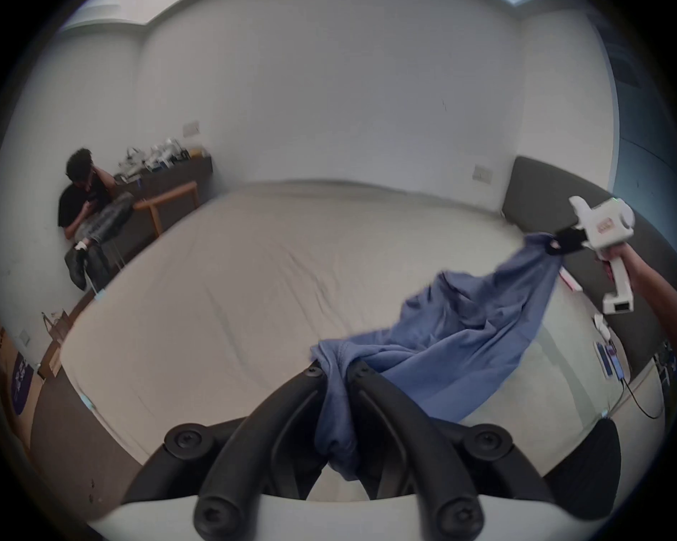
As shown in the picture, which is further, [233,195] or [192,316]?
[233,195]

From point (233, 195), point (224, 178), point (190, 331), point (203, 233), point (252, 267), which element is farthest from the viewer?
point (224, 178)

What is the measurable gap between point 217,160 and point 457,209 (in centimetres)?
171.8

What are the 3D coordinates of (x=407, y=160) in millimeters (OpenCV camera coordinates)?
(455, -725, 1159)

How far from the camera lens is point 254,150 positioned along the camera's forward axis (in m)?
1.170

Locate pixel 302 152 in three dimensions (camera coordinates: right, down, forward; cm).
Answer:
(-24.0, -77.9, 117.9)

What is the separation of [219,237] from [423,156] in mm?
1271

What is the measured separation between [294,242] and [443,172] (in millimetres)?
1173

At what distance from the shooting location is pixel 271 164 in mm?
1233

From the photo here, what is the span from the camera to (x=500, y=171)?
107.8cm

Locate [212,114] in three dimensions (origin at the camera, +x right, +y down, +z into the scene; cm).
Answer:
(-90.4, -112.0, 98.5)

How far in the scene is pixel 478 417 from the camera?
0.684 feet

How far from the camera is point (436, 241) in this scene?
0.701 metres

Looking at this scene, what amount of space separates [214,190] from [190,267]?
120.2 cm

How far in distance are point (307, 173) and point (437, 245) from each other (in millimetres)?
995

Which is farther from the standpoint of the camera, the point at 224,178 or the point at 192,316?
the point at 224,178

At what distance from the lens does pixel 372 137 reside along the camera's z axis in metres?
1.094

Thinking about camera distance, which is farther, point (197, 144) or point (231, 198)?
point (197, 144)

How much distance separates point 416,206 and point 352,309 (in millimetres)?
843

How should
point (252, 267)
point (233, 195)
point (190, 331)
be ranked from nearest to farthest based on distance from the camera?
point (190, 331), point (252, 267), point (233, 195)

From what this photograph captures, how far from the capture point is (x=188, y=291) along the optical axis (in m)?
0.417

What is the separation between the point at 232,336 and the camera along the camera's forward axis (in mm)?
337

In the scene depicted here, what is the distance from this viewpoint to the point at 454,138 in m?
1.022
